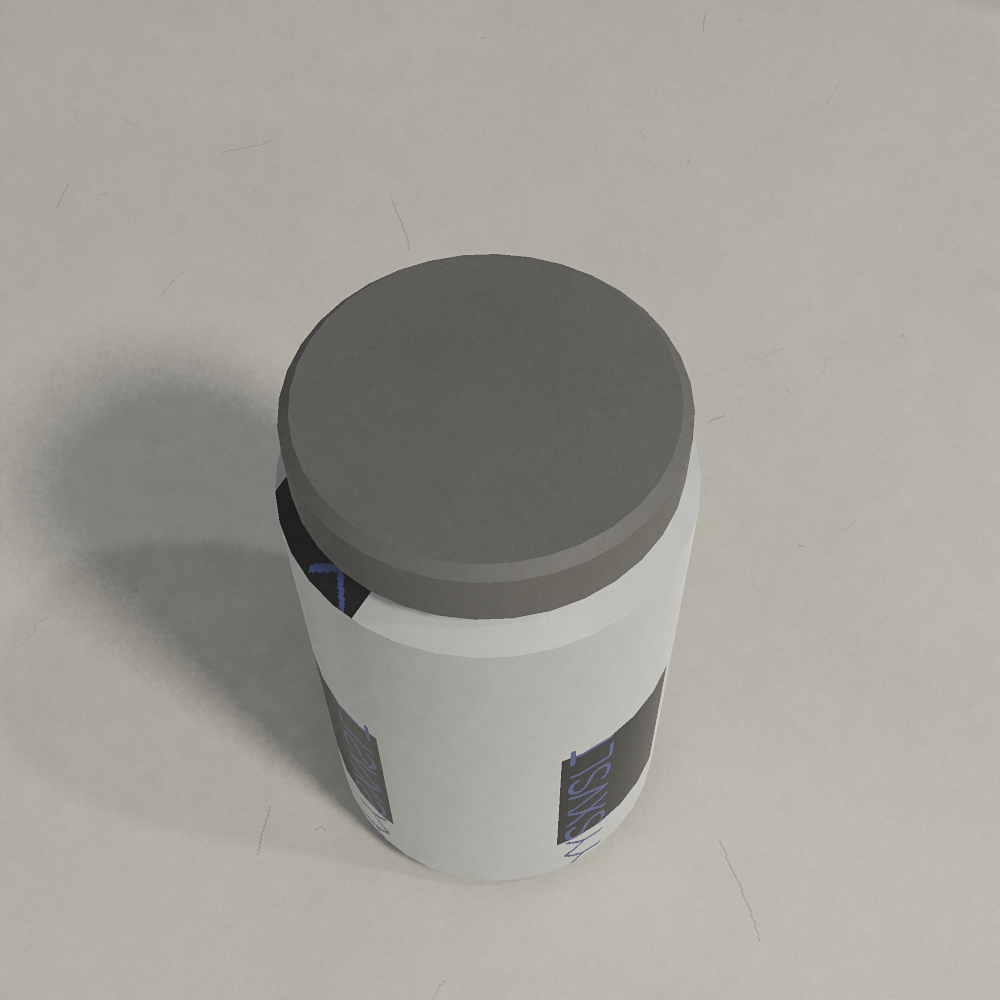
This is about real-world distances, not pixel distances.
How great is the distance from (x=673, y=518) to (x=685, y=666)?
0.118 m

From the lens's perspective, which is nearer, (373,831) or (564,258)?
(373,831)

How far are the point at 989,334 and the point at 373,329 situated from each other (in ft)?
0.768

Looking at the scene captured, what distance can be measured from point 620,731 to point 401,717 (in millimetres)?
44

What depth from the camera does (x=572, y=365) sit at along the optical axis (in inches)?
8.85

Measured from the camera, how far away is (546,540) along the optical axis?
0.206 meters

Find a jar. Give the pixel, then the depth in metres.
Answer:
(490, 551), 0.205 metres

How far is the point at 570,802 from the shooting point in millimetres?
274

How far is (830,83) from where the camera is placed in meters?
0.461

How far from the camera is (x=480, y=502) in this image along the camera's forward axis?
0.688 ft

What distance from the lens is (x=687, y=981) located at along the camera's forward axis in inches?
11.62

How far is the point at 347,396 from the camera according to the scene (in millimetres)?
222

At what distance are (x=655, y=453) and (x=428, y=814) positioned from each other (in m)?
0.102

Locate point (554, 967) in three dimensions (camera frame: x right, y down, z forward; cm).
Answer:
(1.2, 10.1, 29.7)

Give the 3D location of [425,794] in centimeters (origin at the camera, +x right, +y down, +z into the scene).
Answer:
(-1.5, 5.7, 26.9)

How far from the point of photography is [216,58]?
47.2 cm

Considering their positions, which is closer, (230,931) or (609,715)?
(609,715)

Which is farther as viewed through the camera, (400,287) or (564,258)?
(564,258)
